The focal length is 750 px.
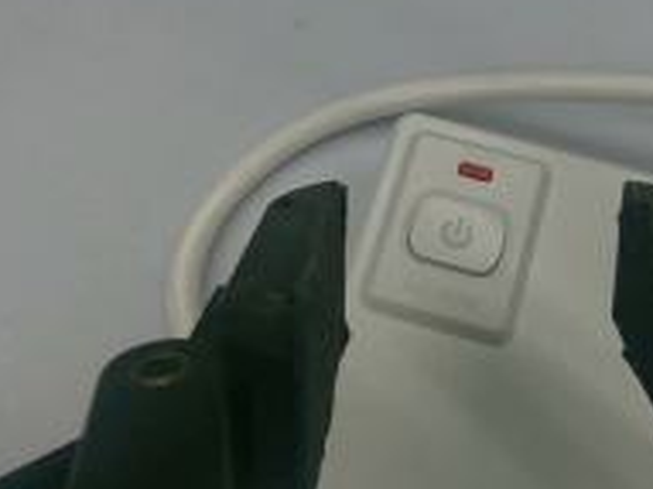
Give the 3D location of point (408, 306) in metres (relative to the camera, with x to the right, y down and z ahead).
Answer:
(0.015, 0.011, 0.137)

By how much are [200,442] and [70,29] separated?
0.525 feet

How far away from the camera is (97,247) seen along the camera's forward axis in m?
0.176

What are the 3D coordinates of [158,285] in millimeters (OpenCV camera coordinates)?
(-36, 9, 171)

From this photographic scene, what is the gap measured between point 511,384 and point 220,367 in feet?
0.247

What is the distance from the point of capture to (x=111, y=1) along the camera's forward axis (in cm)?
19.7

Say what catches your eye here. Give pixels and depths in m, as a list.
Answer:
- power strip [579, 470]: 0.127 m

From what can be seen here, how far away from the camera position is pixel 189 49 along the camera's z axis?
7.50 inches

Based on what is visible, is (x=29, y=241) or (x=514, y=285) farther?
(x=29, y=241)

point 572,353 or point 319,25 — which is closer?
point 572,353

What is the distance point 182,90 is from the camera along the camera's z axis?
0.187 meters

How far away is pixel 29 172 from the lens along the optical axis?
184 millimetres

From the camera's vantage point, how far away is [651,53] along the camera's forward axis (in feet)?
0.587

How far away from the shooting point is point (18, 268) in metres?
0.176

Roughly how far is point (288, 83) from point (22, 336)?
0.272ft

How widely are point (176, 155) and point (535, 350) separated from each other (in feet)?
0.317

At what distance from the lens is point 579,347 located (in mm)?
133

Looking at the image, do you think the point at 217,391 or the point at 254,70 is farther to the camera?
the point at 254,70
